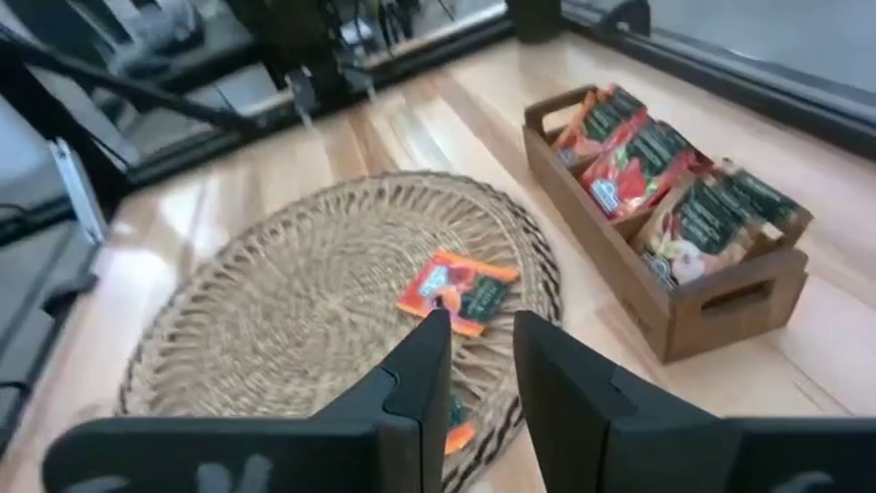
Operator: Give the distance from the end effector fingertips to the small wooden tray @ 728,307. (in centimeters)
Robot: Looks like 20.2 centimeters.
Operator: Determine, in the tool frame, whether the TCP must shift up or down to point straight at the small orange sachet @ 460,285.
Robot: It's down in the gripper's frame.
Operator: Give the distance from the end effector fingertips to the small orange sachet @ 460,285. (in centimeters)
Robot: Looks like 23.3 centimeters.
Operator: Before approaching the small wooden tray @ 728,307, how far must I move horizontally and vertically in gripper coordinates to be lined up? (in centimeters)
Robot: Move 14.9 centimeters to the right and 6.0 centimeters down.
